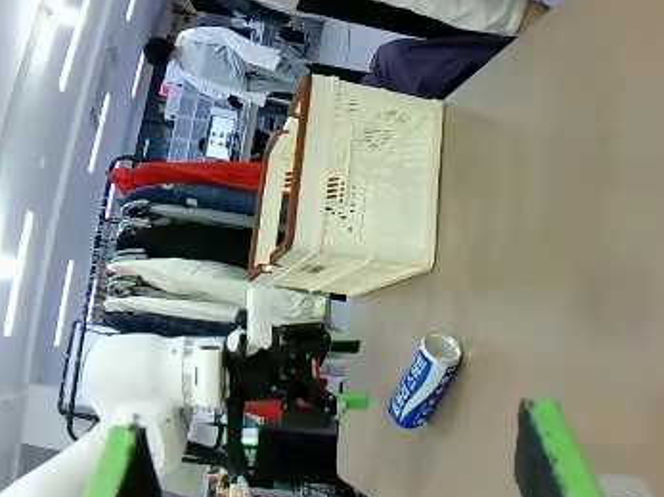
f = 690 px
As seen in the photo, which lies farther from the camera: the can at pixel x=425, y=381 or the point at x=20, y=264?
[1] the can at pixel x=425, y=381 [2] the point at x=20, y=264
[2]
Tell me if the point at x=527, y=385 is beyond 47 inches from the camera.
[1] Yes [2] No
[2]
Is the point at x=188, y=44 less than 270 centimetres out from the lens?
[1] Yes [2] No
[2]
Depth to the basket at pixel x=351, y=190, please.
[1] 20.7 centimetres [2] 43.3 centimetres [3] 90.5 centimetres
[3]
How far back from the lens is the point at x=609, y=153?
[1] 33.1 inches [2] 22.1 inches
[2]
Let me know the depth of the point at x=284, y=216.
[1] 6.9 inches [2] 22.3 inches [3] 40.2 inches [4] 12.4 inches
[3]
